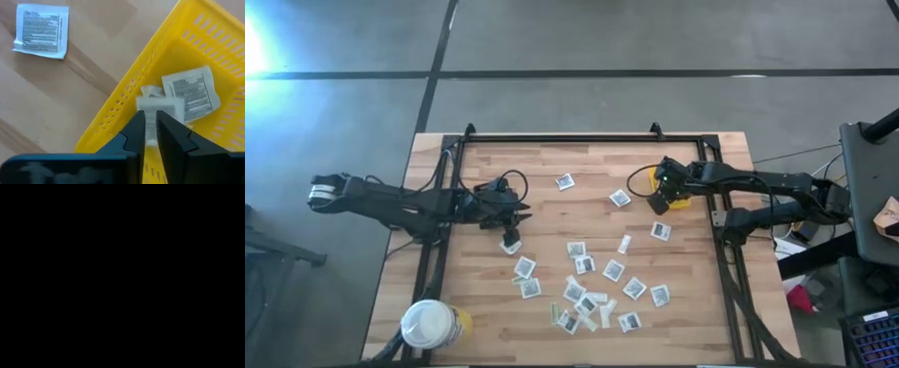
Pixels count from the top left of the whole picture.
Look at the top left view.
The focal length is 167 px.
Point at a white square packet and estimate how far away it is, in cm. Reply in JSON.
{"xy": [192, 92], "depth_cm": 16.7}
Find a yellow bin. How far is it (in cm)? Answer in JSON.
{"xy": [241, 61], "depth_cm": 15.5}
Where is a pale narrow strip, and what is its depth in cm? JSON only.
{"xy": [151, 104], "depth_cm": 15.4}
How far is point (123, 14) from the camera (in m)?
0.179
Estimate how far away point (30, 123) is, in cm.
16.6
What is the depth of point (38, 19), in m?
0.169
